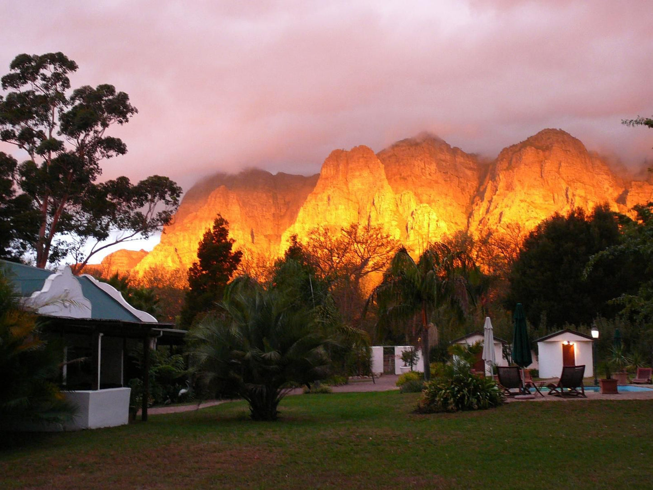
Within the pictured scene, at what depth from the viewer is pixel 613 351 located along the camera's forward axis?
78.5ft

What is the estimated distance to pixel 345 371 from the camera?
28922 millimetres

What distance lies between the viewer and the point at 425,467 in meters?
8.41

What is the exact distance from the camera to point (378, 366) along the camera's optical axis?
39.8m

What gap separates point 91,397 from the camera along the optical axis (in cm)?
1195

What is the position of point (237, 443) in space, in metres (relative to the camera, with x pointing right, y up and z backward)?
(-1.39, -3.07, -10.10)

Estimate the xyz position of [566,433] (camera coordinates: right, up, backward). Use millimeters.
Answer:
(3822, -3011, -10391)

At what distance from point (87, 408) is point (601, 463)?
28.4 ft

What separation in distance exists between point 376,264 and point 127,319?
31.2 metres

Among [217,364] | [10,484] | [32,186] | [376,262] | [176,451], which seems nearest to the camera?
[10,484]

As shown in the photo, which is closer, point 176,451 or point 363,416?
point 176,451

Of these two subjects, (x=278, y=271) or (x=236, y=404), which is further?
(x=278, y=271)

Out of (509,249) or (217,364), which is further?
(509,249)

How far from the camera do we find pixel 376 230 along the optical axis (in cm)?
4569

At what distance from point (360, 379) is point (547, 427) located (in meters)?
22.8

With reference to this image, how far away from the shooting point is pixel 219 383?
13.0 m

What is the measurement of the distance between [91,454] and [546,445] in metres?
6.52

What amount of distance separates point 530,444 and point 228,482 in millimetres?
4586

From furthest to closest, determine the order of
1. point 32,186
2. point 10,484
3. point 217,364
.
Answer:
point 32,186 → point 217,364 → point 10,484

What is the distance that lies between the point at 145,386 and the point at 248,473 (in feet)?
20.9

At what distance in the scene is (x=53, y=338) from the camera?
36.1 ft

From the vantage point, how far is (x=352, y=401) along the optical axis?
18500 millimetres

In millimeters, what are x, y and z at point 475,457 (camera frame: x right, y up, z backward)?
(2043, -2907, -8922)
